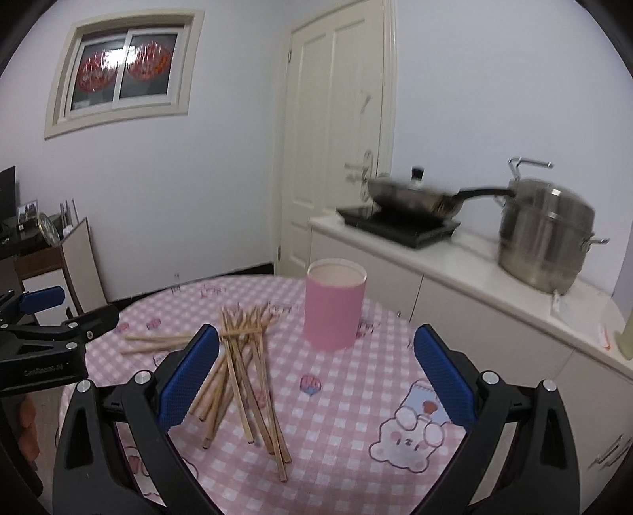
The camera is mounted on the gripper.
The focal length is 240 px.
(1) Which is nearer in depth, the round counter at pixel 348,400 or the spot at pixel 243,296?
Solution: The closer one is the round counter at pixel 348,400.
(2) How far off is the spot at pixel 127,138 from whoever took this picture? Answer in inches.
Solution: About 40.2 in from the camera.
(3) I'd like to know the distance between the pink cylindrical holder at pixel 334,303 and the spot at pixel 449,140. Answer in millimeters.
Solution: approx 852 mm
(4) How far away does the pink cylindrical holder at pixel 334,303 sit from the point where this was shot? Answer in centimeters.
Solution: Approximately 30.2 cm.
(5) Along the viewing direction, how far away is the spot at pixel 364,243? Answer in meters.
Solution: I'd say 0.598 m.
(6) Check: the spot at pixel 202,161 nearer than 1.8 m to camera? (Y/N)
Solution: Y
